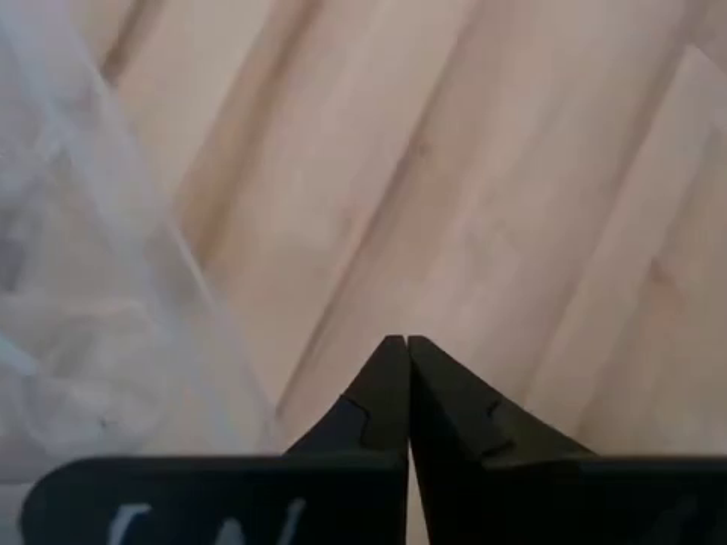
### need distance the bottle bin at column 12, row 303 to pixel column 500, row 317
Report lengths in m. Tell me briefly.
0.253 m

### need distance pixel column 526, row 180 to pixel column 329, row 365
Report lengths in m. Tell me briefly.
0.158 m

### need distance pixel column 449, row 415 to pixel column 505, row 244
Report lengths in m. Tell me briefly.
0.235 m

### need distance pixel column 373, row 258 to pixel column 682, row 214
Report lengths in m. Tell me briefly.
0.219 m

### Along the viewing direction, how far away is the bottle bin at column 12, row 303, in m? Tell me briefly.
About 0.222 m.

